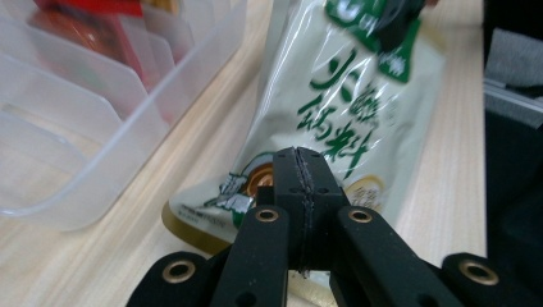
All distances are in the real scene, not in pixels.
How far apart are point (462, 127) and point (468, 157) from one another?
31mm

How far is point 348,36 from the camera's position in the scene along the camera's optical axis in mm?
140

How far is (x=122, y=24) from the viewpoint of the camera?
15.6 centimetres

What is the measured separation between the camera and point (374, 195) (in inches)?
6.35

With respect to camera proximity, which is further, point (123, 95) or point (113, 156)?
point (123, 95)

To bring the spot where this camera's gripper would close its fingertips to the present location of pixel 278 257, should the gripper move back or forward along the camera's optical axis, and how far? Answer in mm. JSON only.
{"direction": "back", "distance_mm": 55}

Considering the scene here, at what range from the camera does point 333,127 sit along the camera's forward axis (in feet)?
0.490

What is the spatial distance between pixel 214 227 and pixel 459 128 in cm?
20.9

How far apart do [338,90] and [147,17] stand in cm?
13.6

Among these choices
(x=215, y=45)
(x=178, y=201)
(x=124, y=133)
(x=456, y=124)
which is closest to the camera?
(x=124, y=133)

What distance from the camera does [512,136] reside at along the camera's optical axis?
307 mm

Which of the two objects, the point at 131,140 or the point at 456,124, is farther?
the point at 456,124

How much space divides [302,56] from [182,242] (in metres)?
0.126

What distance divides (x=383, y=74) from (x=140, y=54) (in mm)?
145

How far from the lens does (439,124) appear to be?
8.97 inches

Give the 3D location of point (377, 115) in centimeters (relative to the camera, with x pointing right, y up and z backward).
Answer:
(5.9, 2.1, -15.4)

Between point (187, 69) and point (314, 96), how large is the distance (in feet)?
0.296

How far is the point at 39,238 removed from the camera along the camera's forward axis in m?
0.162

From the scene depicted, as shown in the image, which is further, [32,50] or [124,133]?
[32,50]

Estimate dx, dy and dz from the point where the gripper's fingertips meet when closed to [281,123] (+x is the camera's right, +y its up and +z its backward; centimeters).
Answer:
(-0.5, 2.3, -2.6)

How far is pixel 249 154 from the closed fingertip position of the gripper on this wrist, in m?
0.036

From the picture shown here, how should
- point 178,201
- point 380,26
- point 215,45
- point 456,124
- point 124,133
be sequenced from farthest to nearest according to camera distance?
point 456,124
point 215,45
point 178,201
point 124,133
point 380,26

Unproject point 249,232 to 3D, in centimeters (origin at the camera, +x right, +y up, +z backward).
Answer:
(-0.5, -1.9, -6.6)

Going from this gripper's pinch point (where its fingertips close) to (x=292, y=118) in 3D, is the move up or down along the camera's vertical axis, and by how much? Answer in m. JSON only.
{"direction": "up", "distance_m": 0.026}

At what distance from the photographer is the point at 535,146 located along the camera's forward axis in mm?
298

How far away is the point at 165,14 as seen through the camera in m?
0.180

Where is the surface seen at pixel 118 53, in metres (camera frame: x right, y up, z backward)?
(-0.097, 0.064, -0.174)
